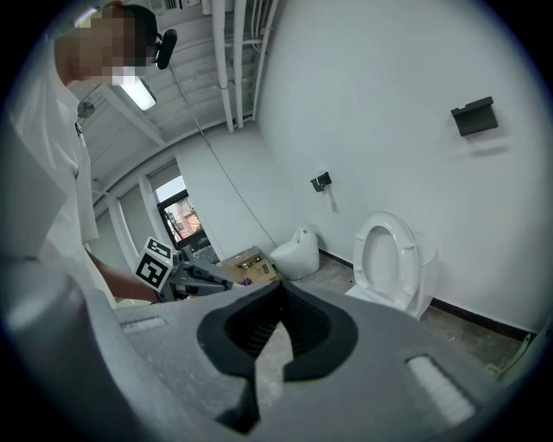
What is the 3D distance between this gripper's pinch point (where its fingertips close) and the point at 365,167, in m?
0.90

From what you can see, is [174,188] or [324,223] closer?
[324,223]

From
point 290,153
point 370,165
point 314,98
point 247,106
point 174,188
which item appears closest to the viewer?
point 370,165

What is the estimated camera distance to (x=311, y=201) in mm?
1548

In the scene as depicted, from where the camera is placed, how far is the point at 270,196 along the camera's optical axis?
209.6cm

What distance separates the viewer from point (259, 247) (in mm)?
2062

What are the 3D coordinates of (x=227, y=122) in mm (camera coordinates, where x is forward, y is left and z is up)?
(1658, 795, 1469)

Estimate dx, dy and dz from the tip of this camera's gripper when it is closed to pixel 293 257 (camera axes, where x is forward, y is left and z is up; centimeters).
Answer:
(139.0, -16.9, -41.6)

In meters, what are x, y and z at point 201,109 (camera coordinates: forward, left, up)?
(1.436, 1.161, 1.625)

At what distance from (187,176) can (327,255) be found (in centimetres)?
250.4

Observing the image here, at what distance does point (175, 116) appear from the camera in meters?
1.31

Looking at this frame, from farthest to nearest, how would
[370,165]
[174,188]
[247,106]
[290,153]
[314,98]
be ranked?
1. [174,188]
2. [247,106]
3. [290,153]
4. [314,98]
5. [370,165]

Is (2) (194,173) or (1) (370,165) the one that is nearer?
(1) (370,165)

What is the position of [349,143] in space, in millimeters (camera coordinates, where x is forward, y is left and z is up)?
(735, -461, 491)

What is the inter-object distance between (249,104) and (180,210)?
2216 mm

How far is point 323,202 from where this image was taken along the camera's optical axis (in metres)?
1.33

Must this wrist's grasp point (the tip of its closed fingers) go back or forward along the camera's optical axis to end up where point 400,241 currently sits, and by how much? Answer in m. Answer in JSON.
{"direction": "forward", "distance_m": 0.265}

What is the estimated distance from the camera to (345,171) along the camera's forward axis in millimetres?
888

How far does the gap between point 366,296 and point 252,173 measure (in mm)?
2077

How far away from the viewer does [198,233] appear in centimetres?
215.2

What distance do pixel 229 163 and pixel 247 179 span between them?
40.4 cm

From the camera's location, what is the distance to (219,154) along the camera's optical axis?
1.93 metres

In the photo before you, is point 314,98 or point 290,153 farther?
point 290,153

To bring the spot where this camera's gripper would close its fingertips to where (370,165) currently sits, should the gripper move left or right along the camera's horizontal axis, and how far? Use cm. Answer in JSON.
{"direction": "right", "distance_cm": 56.0}

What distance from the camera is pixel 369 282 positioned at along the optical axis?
0.54 metres

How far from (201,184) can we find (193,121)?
1.04 meters

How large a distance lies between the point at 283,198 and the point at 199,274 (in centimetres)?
195.6
